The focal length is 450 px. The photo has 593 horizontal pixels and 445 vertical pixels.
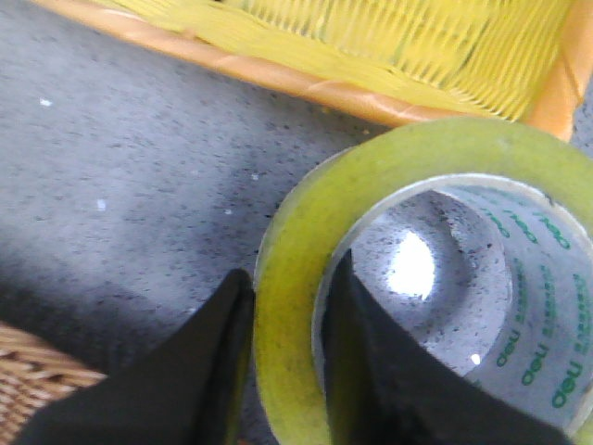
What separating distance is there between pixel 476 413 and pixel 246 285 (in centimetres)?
6.0

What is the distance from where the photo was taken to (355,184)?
0.359 ft

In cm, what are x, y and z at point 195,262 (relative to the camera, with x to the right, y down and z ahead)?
(-5.5, 3.3, 24.8)

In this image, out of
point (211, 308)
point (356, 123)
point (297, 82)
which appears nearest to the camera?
point (211, 308)

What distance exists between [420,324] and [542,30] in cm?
14.5

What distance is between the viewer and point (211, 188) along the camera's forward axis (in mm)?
250

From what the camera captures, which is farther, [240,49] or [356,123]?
[356,123]

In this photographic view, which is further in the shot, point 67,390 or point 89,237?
point 89,237

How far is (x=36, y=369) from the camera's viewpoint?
0.18 m

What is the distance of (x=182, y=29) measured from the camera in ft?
0.68

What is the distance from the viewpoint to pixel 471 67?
21.9cm

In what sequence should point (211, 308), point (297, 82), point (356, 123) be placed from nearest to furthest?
point (211, 308) → point (297, 82) → point (356, 123)

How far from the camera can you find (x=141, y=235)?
252 mm

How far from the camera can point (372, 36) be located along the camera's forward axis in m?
0.24

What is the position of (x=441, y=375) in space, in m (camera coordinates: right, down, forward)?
(0.022, 0.027, 0.071)

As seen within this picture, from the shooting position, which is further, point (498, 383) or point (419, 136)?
point (498, 383)

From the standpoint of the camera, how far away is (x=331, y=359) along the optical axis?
10.4 cm

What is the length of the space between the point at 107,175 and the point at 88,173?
0.01 metres

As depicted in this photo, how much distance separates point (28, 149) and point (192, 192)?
10.1cm

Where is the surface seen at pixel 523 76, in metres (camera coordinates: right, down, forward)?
(0.086, -0.048, 0.175)

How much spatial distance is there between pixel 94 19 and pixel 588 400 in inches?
8.79

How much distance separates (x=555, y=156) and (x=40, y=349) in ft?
0.64

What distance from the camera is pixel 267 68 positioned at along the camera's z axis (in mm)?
185
